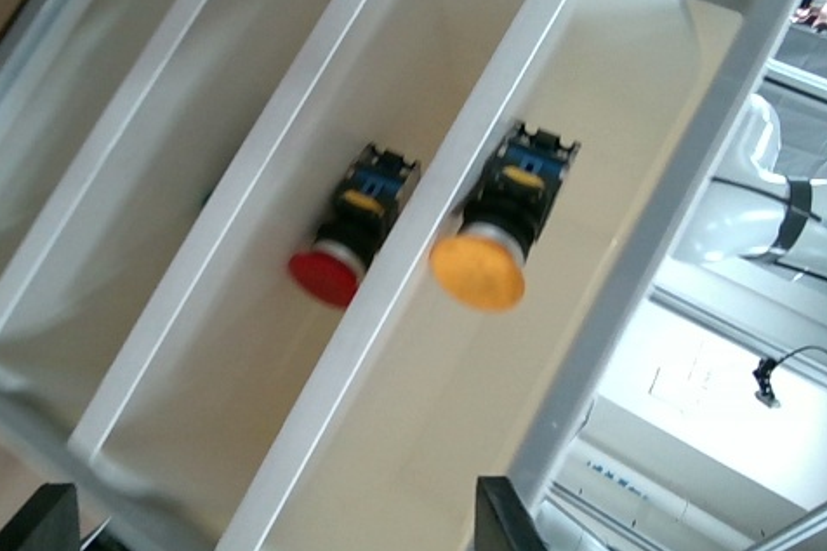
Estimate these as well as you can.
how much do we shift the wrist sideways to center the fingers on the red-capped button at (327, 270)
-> right by 1.2cm
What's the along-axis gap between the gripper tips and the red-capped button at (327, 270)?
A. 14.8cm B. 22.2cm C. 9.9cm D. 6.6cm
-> A
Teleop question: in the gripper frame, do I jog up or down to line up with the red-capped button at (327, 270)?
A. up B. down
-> A
